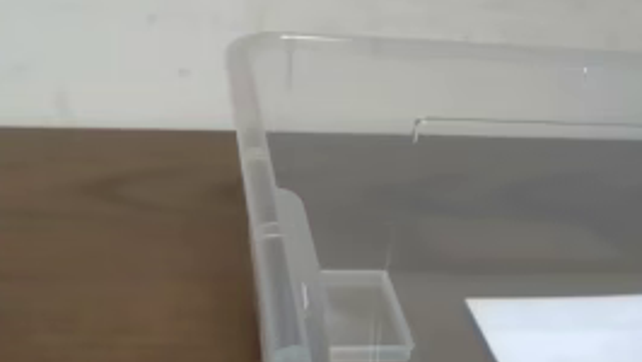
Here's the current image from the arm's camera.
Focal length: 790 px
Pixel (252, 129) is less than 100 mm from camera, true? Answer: no
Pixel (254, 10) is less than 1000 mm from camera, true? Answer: yes
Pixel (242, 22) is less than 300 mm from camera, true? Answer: no
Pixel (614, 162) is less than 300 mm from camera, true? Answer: no
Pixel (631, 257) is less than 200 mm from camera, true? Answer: no
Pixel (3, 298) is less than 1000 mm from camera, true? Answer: yes
